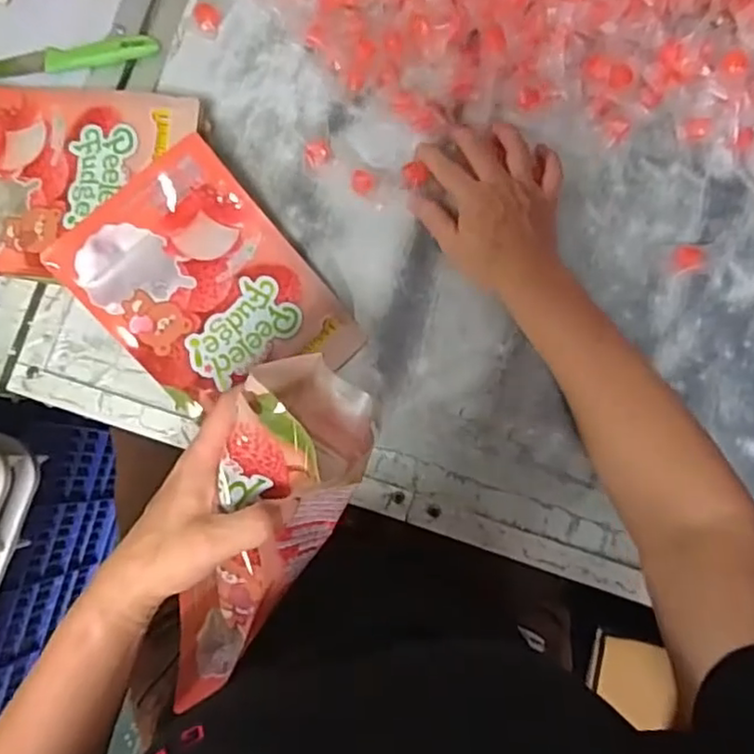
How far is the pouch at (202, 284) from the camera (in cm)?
54.4
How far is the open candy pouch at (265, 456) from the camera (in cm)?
41.1
